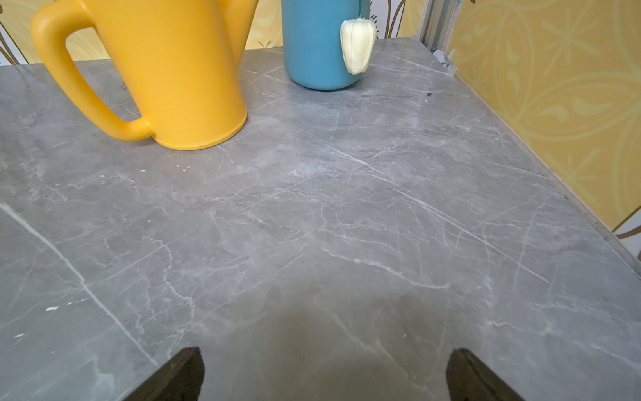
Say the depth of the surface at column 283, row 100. Around 0.304 meters.
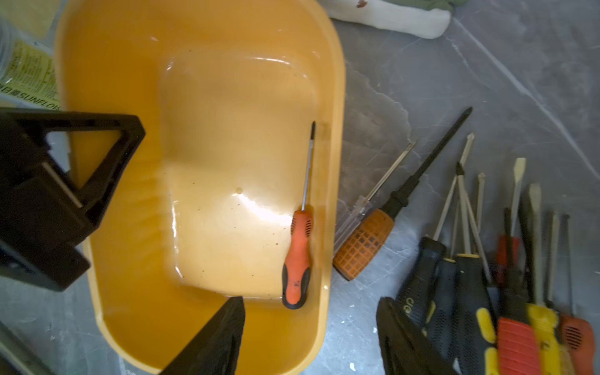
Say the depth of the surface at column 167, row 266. Around 0.201 meters.
